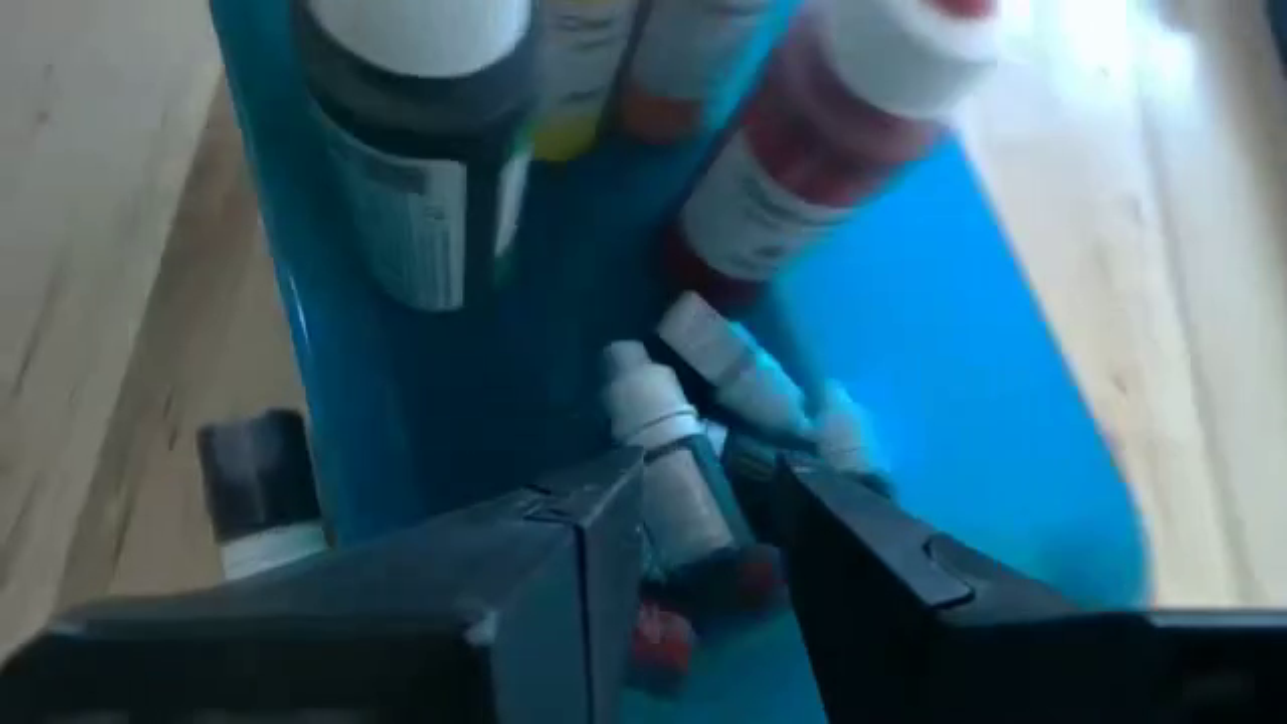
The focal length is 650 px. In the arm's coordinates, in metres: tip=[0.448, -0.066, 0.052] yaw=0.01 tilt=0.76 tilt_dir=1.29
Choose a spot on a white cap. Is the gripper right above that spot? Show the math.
White cap: at (423, 29)
Spot straight below the gripper: (687, 489)
Error right in the image ≈ -0.051 m
Error up in the image ≈ 0.042 m
Image right, in the arm's axes = (cos(yaw), sin(yaw)) = (cos(0.01), sin(0.01)) = (1.000, 0.010)
Image up, in the arm's axes = (-sin(yaw), cos(yaw)) = (-0.010, 1.000)
Move = error right × image right + error up × image up = -0.051 × (1.000, 0.010) + 0.042 × (-0.010, 1.000) = (-0.051, 0.041) m
New position = tip + move = (0.448, -0.066) + (-0.051, 0.041) = (0.397, -0.025) m
Length of the move = √((-0.051)² + 0.041²) = 0.065 m
Lined up (within 0.02 m)? 0.065 ≥ 0.02, so no
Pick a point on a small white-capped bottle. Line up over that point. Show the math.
Small white-capped bottle: at (664, 435)
Spot straight below the gripper: (687, 489)
Error right in the image ≈ -0.004 m
Error up in the image ≈ 0.011 m
Image right, in the arm's axes = (cos(yaw), sin(yaw)) = (cos(0.01), sin(0.01)) = (1.000, 0.010)
Image up, in the arm's axes = (-sin(yaw), cos(yaw)) = (-0.010, 1.000)
Move = error right × image right + error up × image up = -0.004 × (1.000, 0.010) + 0.011 × (-0.010, 1.000) = (-0.004, 0.011) m
New position = tip + move = (0.448, -0.066) + (-0.004, 0.011) = (0.444, -0.055) m
Length of the move = √((-0.004)² + 0.011²) = 0.012 m
Already lined up (within 0.02 m)? 0.012 < 0.02, so yes
